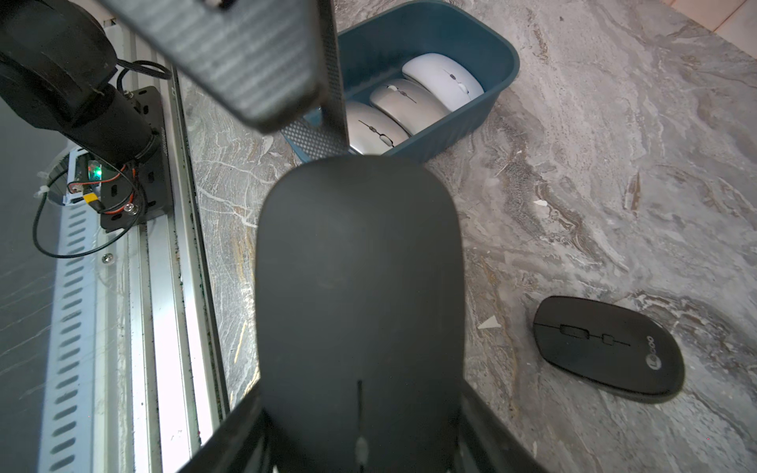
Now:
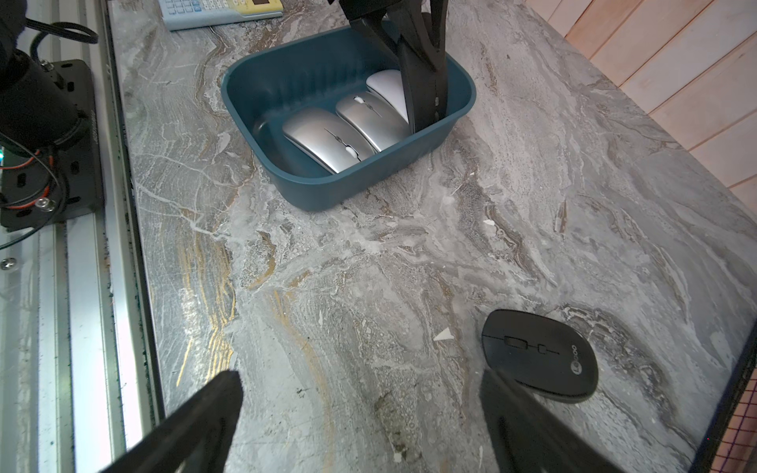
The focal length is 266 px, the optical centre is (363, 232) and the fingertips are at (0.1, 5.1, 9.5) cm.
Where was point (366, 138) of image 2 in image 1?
[400, 126]
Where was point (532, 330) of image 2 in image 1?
[596, 318]
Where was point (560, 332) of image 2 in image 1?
[633, 322]
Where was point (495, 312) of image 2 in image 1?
[549, 299]
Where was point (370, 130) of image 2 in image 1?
[405, 117]
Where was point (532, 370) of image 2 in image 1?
[596, 363]
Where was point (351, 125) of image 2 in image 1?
[385, 114]
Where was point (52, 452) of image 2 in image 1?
[142, 411]
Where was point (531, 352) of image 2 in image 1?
[593, 343]
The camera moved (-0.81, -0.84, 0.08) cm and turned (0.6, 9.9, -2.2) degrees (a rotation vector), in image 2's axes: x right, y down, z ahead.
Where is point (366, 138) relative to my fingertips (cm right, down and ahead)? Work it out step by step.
Match in image 1: (400, 126)
Lens distortion: small
With the camera's turn undone = (400, 126) rotated by (-0.6, -9.9, 2.2) degrees = (358, 131)
Shift in x = 358 - 366 = -8 px, too small to triangulate
Depth ≈ 29.8 cm
Right of the camera ≈ 0.3 cm
Down from the camera ≈ -9.8 cm
Offset = (right, down, depth) - fingertips = (0.3, -9.8, 29.8) - (0.1, 5.1, 9.5) = (0.2, -14.9, 20.3) cm
If I closed now, would that point be between the fingertips? no
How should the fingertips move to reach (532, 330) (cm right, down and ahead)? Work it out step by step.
Match in image 1: (596, 318)
Lens distortion: small, but non-square pixels can throw off triangulation
Depth ≈ 22.5 cm
Right of the camera ≈ 14.4 cm
Down from the camera ≈ 7.7 cm
Offset = (right, down, depth) - fingertips = (14.4, 7.7, 22.5) - (0.1, 5.1, 9.5) = (14.3, 2.6, 13.0) cm
If I closed now, would that point be between the fingertips? no
